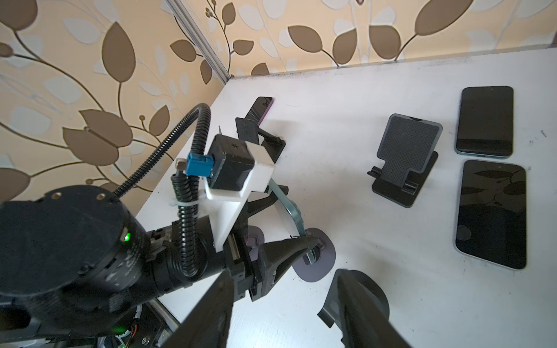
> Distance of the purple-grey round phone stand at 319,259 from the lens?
34.7 centimeters
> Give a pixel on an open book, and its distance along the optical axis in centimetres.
not found
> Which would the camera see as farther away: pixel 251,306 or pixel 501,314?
pixel 251,306
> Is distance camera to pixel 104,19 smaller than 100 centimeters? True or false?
true
